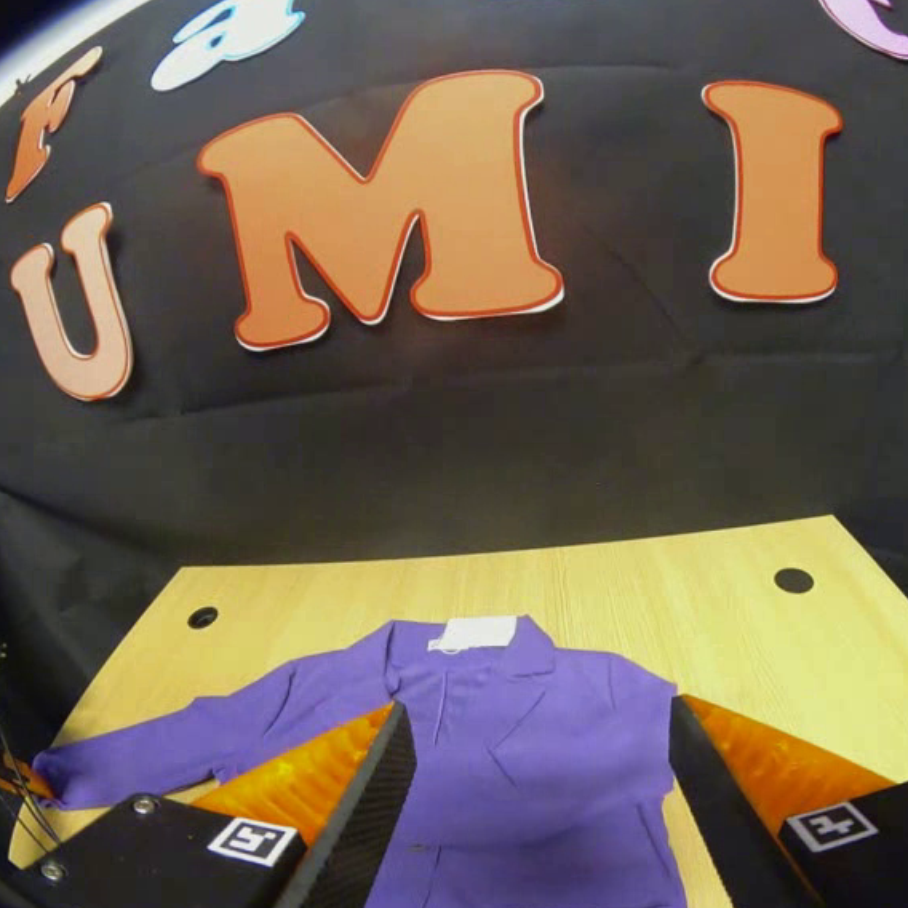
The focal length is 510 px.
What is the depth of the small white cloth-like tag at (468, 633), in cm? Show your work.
Real size: about 9.4 cm
Edges: (435, 638), (515, 628)
Apparent size = sqrt((515 - 435)^2 + (638 - 628)^2) = 81 px
Depth = focal length * real size / apparent size = 510 * 9.4 / 81 = 59.2 cm
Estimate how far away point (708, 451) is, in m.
0.618
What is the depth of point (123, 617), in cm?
75.0
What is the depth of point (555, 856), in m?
0.305
